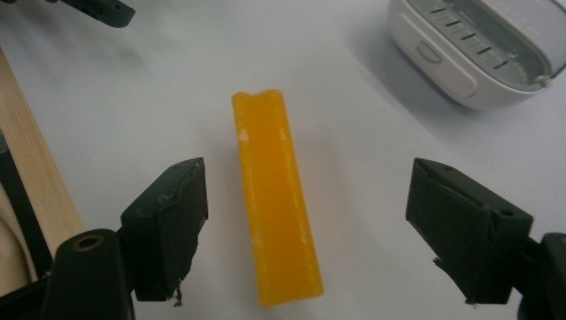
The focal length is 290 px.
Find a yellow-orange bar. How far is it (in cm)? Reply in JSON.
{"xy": [278, 200], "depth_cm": 14.6}
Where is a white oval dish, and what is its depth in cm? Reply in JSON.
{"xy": [481, 46], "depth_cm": 23.0}
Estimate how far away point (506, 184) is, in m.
0.22
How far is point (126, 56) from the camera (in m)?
0.24
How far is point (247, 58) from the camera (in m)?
0.25
